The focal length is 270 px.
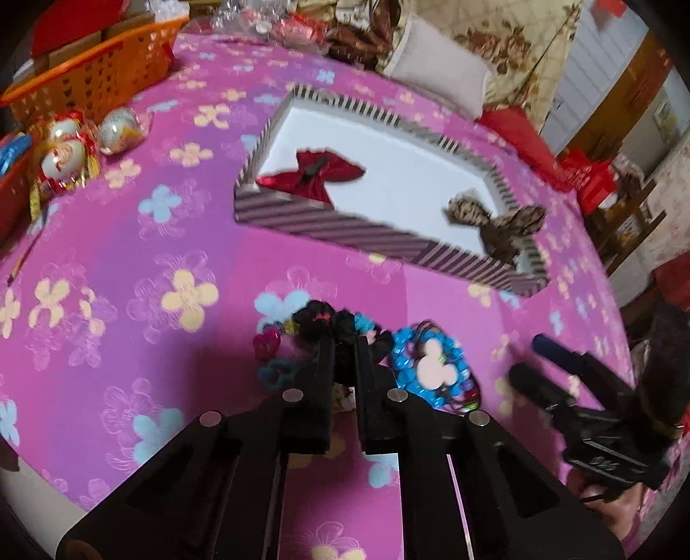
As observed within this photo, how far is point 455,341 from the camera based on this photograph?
199 millimetres

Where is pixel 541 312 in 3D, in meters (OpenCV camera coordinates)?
(0.256, 0.040, 0.267)

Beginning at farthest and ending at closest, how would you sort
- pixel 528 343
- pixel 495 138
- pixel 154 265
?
pixel 495 138
pixel 528 343
pixel 154 265

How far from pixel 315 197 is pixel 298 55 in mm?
583

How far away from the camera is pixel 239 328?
15.0cm

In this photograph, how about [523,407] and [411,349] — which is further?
[523,407]

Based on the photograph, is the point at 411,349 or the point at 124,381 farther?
the point at 411,349

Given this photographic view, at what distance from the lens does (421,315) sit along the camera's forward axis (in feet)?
0.654

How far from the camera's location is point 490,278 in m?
0.230

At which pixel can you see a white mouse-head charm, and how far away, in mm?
(431, 365), 162 mm

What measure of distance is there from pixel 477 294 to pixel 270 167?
231 millimetres

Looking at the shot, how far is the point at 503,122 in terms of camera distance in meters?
0.694

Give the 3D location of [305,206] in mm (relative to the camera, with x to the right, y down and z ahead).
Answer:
(-23, -49, 170)

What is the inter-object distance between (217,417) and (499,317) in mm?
257

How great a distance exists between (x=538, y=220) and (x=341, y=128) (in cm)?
27.4

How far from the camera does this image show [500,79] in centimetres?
72.0

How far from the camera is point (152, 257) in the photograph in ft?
0.492

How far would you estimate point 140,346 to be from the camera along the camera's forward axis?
4.80 inches
